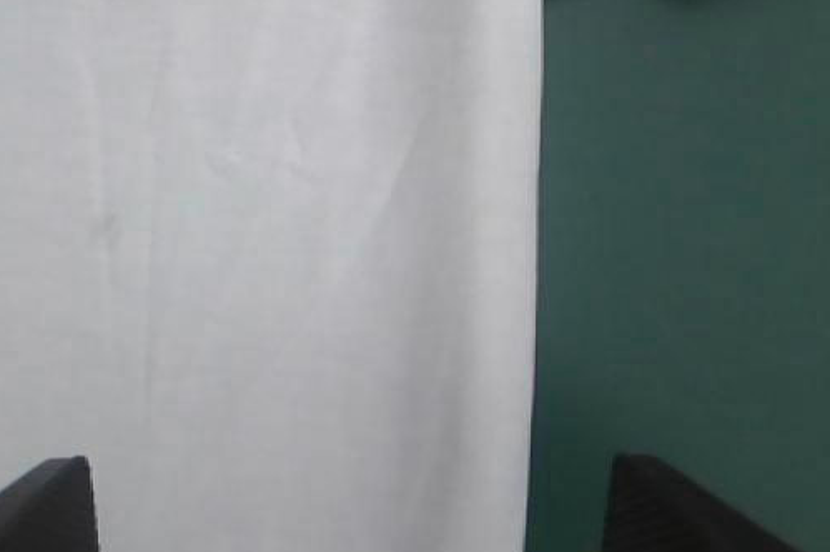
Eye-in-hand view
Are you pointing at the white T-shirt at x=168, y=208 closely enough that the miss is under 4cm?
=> no
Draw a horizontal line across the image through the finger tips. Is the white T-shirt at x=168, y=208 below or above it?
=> above
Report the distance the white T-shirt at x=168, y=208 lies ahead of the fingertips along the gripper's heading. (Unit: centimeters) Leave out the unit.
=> 15.4
